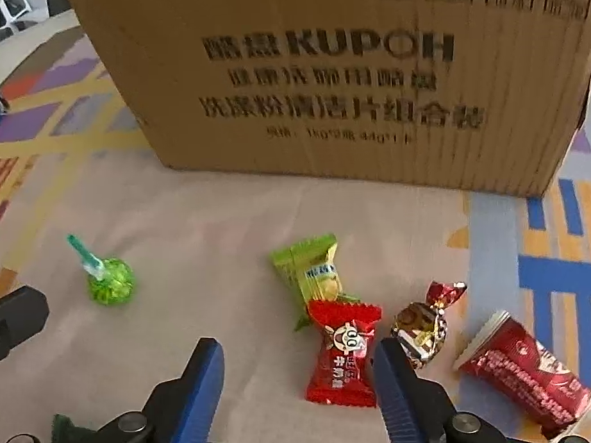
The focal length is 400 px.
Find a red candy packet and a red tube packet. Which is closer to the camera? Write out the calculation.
Red candy packet: at (344, 361), depth: about 14.0 cm
Red tube packet: at (529, 379), depth: about 11.7 cm
Comparison: 11.7 < 14.0
Answer: red tube packet
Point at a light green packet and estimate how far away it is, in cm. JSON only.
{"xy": [311, 270], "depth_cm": 16.5}
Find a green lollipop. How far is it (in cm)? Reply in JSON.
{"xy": [109, 283], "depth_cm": 17.7}
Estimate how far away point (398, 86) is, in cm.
14.3
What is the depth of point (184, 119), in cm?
19.1
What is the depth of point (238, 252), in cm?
19.4
